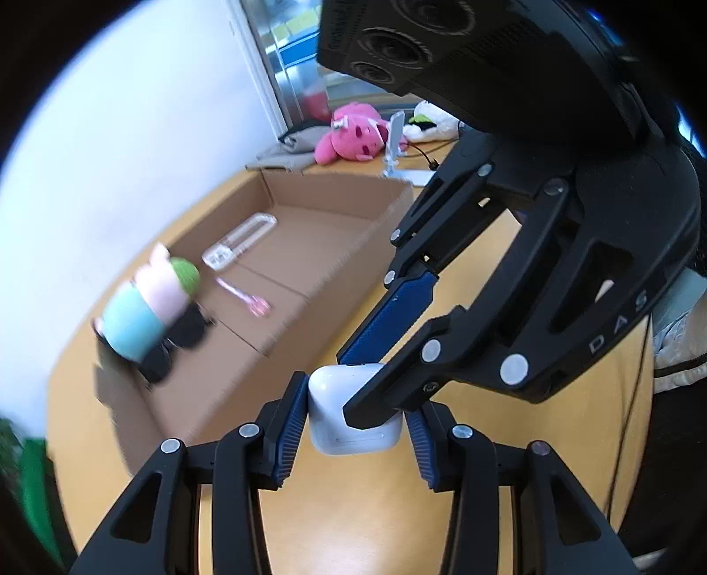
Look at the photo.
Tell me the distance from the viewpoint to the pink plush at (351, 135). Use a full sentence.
The camera sees the pink plush at (351, 135) at a depth of 53.7 cm.
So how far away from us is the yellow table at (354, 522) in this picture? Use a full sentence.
Seen from the camera, the yellow table at (354, 522) lies at a depth of 16.7 cm.
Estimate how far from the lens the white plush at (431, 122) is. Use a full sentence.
The white plush at (431, 122) lies at roughly 55.4 cm from the camera.
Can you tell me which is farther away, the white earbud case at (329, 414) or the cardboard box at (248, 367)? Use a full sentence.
As for the white earbud case at (329, 414) and the cardboard box at (248, 367), the farther away is the cardboard box.
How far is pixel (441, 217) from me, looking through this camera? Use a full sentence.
Along the camera's viewing axis, pixel (441, 217) is 10.7 cm out.
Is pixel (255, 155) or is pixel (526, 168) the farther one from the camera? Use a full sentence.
Comparing pixel (526, 168) and pixel (255, 155), the more distant object is pixel (255, 155).
